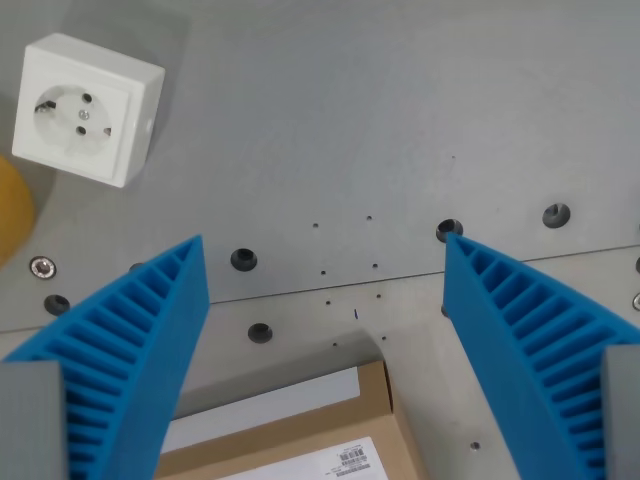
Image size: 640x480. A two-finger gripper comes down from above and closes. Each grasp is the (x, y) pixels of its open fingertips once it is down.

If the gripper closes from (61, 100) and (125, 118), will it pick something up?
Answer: No

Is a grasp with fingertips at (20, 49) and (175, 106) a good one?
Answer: Yes

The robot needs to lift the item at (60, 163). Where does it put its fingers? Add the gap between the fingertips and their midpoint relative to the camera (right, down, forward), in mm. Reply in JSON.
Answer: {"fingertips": [[17, 84], [167, 132]], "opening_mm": 84, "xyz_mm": [-131, -78, 346]}

